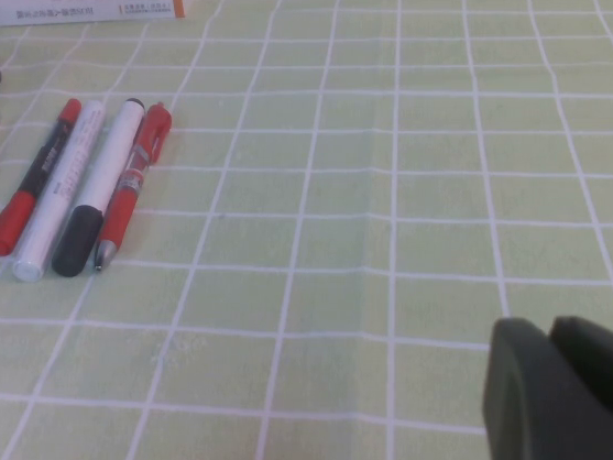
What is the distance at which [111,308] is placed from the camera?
0.988 ft

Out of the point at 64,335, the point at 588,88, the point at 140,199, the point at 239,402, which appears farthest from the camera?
the point at 588,88

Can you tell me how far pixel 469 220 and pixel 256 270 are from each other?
0.109 m

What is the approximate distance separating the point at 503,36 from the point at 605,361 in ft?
1.391

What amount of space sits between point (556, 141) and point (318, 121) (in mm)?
136

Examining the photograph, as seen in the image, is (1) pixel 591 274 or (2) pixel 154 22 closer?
(1) pixel 591 274

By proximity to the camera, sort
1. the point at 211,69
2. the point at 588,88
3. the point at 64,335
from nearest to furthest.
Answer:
the point at 64,335, the point at 588,88, the point at 211,69

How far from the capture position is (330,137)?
0.397 meters

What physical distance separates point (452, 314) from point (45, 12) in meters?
0.427

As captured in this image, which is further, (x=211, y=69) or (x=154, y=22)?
(x=154, y=22)

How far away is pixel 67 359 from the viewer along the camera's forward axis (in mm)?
281

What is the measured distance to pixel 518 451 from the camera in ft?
0.329

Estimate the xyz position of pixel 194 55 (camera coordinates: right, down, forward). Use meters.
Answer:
(-0.082, -0.127, 0.488)

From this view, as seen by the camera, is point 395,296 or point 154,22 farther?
point 154,22

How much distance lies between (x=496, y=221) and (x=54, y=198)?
0.740 feet

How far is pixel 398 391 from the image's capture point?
26.0 cm

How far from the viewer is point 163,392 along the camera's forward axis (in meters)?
0.265

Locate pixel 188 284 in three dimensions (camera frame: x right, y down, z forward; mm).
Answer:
(-55, 26, 310)

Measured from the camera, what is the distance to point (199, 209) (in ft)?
1.156

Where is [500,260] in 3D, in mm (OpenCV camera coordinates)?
(90, 14, 312)

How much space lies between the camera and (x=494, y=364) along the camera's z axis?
0.115m

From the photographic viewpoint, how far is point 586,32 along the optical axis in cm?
47.9

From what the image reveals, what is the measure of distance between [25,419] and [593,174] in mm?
297
